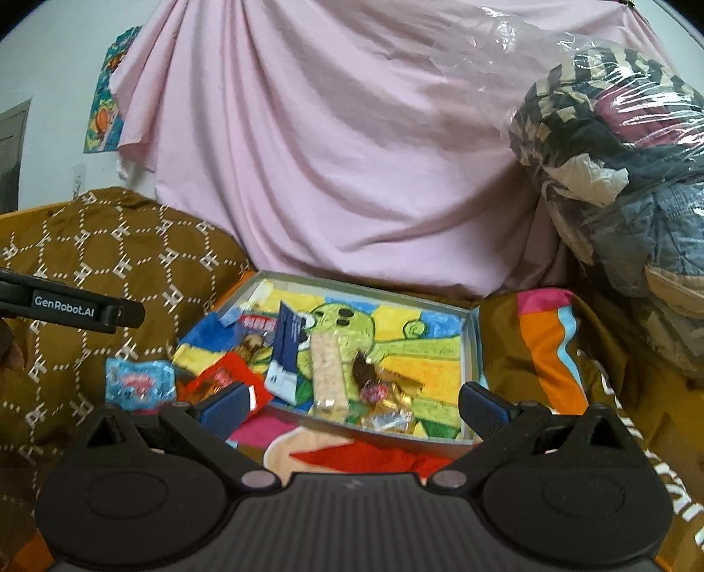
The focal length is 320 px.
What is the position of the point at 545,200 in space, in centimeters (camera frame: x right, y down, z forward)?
(31.3, -17.1, 44.7)

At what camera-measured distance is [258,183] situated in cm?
55.6

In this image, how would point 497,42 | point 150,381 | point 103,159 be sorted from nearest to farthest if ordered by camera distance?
1. point 150,381
2. point 497,42
3. point 103,159

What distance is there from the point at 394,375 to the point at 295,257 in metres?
0.293

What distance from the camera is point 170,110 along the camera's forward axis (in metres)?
0.496

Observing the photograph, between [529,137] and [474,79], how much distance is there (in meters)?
0.231

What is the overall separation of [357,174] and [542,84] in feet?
1.151

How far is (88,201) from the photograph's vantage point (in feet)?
1.395

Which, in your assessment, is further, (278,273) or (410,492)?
(278,273)

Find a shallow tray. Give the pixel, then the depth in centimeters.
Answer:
[473,352], 40.9 centimeters

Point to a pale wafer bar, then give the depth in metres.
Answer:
(327,370), 0.365 metres

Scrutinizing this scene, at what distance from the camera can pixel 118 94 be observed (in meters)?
0.434

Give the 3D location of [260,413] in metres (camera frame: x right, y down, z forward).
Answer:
(-0.103, 0.119, 0.335)

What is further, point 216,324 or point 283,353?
point 216,324

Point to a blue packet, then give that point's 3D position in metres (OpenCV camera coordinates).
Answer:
[288, 348], at (-0.083, 0.055, 0.407)

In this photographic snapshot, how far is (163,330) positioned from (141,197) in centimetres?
27.3

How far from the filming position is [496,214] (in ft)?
1.859

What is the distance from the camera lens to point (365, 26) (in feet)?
1.523

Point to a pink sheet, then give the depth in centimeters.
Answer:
[352, 154], 54.3 centimeters

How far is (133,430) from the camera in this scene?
63mm

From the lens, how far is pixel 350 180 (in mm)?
548
